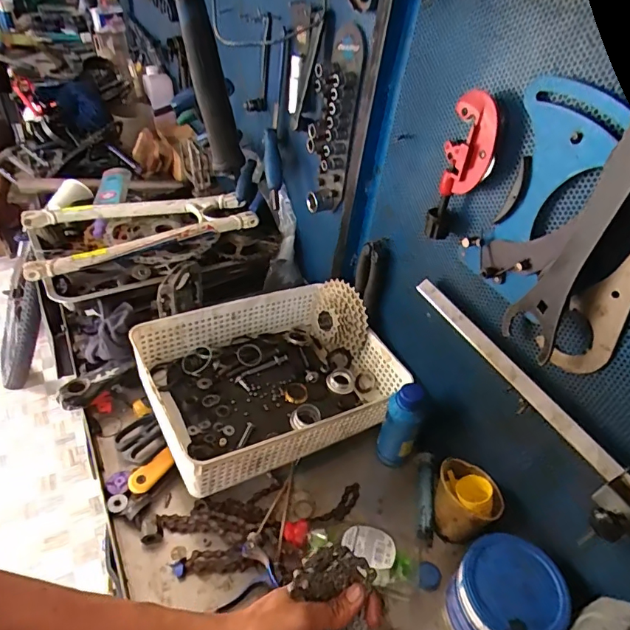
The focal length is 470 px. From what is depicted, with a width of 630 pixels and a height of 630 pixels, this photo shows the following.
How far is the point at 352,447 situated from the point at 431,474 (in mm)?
114

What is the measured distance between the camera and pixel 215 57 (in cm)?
46.7

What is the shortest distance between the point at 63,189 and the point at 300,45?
0.682 m

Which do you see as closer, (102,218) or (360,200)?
(360,200)

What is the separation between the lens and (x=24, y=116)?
1.270m

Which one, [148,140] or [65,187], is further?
[148,140]

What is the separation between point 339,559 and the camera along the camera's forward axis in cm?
40.8

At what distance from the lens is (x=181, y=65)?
1145mm

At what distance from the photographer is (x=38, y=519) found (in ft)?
4.637

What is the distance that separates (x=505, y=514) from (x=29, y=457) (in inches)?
58.38

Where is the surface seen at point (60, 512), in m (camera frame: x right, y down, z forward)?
(-0.776, 0.600, 1.418)

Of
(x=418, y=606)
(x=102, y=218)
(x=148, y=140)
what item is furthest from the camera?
(x=148, y=140)

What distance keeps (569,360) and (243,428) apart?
0.400 metres

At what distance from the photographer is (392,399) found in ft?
1.963

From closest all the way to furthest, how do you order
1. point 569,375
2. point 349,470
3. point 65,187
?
point 569,375, point 349,470, point 65,187

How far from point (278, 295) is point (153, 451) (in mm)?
293

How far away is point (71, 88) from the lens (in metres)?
1.121

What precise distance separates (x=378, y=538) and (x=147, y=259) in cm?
54.9

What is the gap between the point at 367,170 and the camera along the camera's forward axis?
2.078ft

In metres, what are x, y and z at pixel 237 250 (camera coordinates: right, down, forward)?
(-0.141, -0.118, 0.854)

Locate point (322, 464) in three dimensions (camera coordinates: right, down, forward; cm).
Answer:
(1.0, 21.1, 65.8)

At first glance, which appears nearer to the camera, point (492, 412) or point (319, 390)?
point (492, 412)

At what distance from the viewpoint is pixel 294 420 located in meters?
0.649
